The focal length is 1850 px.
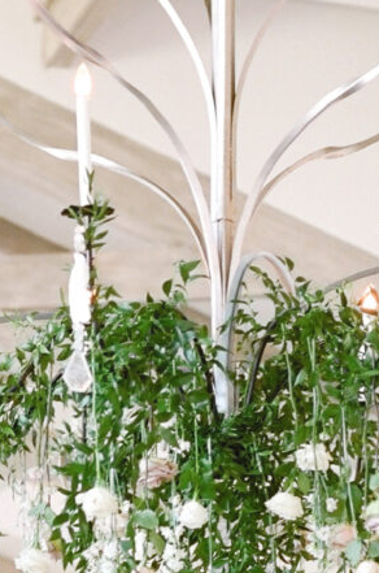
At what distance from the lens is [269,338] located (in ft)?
7.21

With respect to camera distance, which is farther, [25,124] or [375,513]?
[25,124]

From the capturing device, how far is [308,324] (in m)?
2.14

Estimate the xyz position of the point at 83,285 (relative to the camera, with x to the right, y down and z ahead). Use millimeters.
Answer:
(-110, -1, 1925)

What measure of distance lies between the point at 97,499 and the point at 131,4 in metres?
2.99

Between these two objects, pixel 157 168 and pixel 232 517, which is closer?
pixel 232 517

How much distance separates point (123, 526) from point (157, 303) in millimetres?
265

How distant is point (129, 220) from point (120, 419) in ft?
8.79

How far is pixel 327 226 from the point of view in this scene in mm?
4768

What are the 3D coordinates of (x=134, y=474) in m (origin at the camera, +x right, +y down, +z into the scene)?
(-0.07, 0.22, 2.19)

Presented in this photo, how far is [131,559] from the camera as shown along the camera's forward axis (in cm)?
217

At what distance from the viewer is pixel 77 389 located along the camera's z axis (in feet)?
6.34

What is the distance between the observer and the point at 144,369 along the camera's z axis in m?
2.15

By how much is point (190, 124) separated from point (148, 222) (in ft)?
0.91

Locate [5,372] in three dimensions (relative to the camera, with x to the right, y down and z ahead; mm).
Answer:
(-232, 108, 2341)

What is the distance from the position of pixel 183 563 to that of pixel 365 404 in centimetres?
28

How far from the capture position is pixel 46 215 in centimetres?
608

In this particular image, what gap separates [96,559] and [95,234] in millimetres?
403

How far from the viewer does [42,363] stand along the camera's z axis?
225 centimetres

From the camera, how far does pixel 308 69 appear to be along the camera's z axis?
483 centimetres
